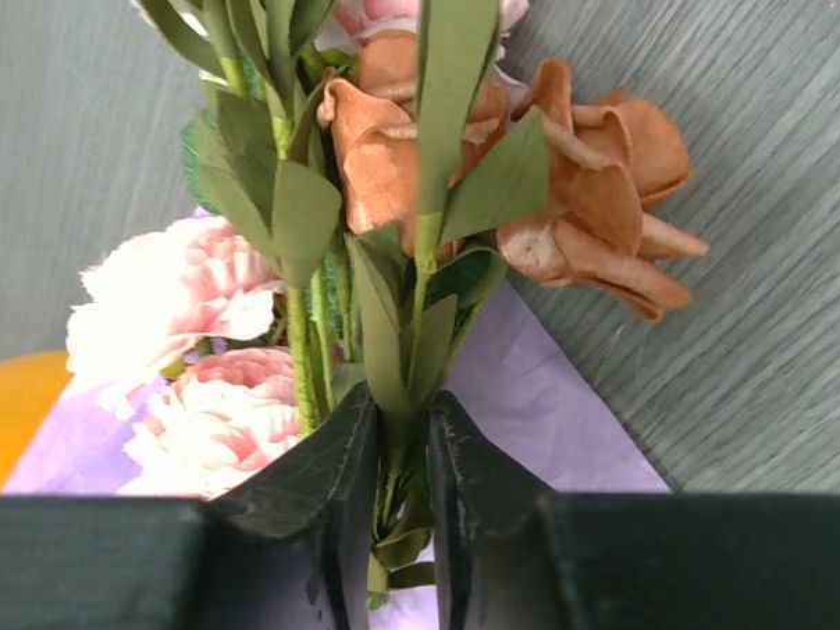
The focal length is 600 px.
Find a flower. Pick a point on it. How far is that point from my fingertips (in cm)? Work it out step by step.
Where the fingertips would meet: pixel (401, 404), depth ≈ 14.9 cm
Flower: pixel (182, 288), depth ≈ 17.8 cm
Forward = object depth - fingertip depth = 17.8 - 14.9 = 2.9 cm
Right of the fingertips ≈ -6.6 cm
Down from the fingertips ≈ -3.1 cm
Straight-line distance = √(forward² + right² + down²) = √(2.9² + (-6.6)² + (-3.1)²) = 7.8 cm
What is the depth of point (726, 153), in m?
0.129
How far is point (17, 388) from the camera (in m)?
0.268
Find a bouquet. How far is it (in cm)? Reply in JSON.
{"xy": [399, 174], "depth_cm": 12.1}
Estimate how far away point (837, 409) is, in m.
0.124
